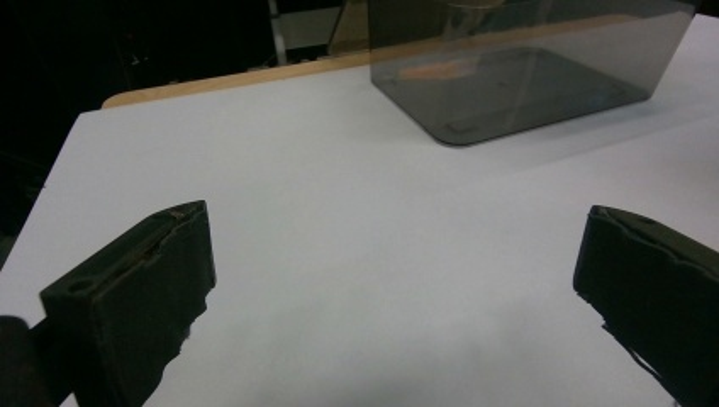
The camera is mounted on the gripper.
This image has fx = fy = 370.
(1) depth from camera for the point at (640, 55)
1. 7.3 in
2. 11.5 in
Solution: 2
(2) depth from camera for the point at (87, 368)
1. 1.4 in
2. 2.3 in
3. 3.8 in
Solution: 2
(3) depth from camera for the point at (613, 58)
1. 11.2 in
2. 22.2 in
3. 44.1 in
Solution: 1
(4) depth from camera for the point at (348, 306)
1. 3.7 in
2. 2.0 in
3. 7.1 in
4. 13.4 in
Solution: 3
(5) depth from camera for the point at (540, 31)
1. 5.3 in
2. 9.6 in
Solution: 2
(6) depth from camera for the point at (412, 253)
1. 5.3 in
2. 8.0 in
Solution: 2
